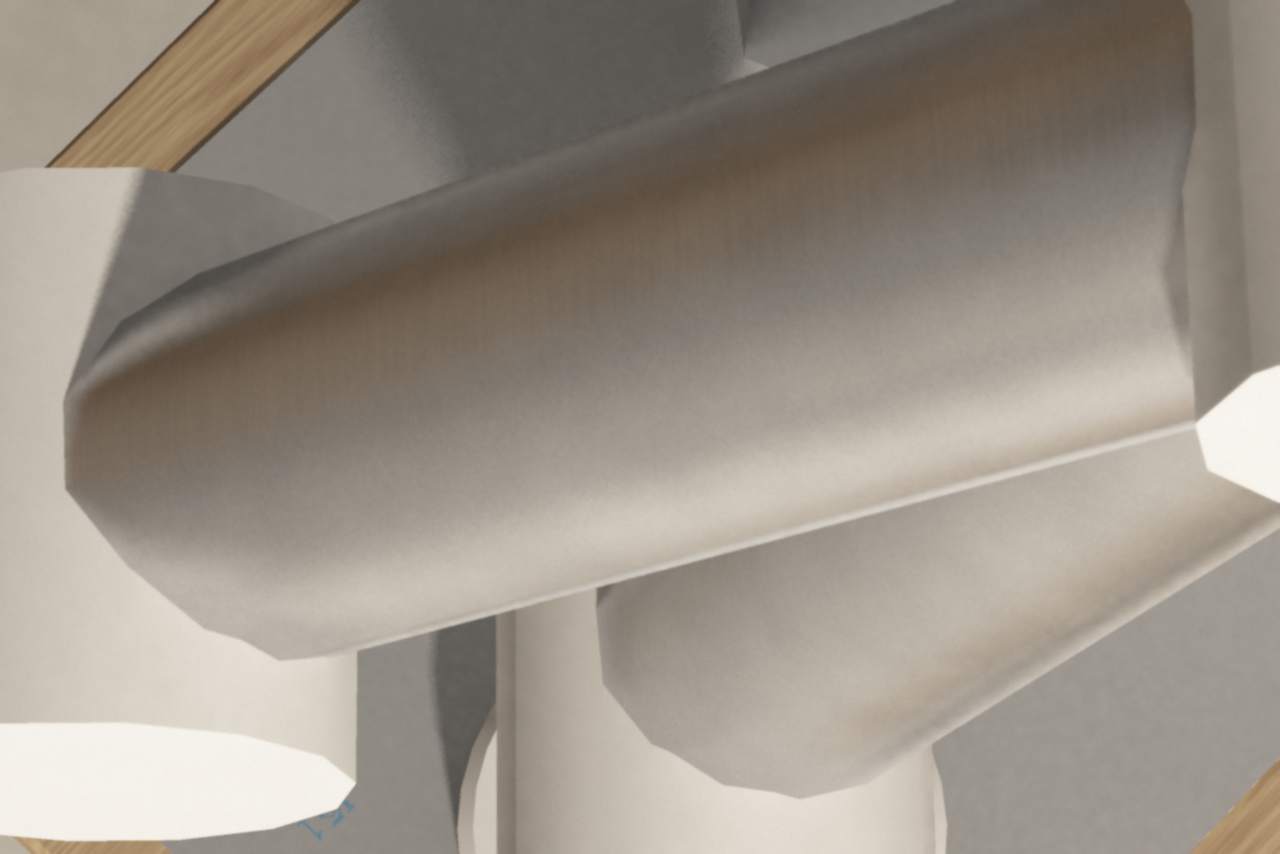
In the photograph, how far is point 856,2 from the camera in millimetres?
1027

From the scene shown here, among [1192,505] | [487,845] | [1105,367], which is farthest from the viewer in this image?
[487,845]

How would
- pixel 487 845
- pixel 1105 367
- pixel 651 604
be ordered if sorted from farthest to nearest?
pixel 487 845, pixel 651 604, pixel 1105 367

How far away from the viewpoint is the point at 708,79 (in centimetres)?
108.6

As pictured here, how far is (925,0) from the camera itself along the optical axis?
3.314 feet

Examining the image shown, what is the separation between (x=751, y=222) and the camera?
0.589 meters

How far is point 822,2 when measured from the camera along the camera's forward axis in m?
1.035

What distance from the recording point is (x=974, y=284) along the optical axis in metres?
0.566

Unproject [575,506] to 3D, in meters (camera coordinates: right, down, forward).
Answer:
(-0.010, 0.012, 0.624)

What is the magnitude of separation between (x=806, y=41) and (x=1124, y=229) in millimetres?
518

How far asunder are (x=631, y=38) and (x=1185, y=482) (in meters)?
0.498

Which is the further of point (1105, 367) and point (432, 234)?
point (432, 234)

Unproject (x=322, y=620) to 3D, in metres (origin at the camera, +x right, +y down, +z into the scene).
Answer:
(-0.053, 0.032, 0.671)

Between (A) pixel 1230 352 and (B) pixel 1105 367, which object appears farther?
(B) pixel 1105 367

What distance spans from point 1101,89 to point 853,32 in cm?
49.7

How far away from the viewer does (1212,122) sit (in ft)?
1.751

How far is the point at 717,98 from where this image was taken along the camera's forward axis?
0.615 meters

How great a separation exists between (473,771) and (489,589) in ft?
1.133

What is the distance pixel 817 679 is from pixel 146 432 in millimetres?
142

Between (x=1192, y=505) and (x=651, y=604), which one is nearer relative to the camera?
(x=1192, y=505)

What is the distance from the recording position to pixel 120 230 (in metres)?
0.695

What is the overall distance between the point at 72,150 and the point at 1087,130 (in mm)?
572

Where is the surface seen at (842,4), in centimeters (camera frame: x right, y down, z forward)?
(5.2, -10.8, 103.2)
